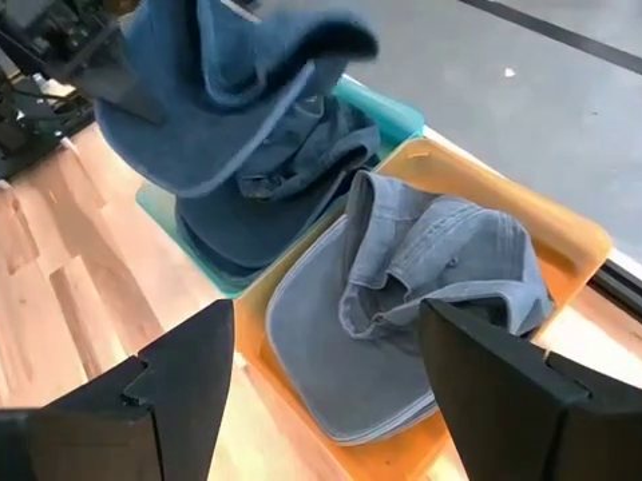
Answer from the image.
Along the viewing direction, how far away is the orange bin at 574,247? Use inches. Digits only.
13.5
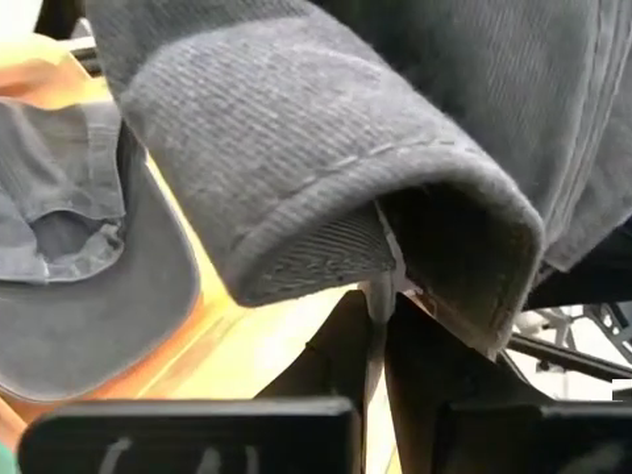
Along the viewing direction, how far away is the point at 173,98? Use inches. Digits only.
3.0
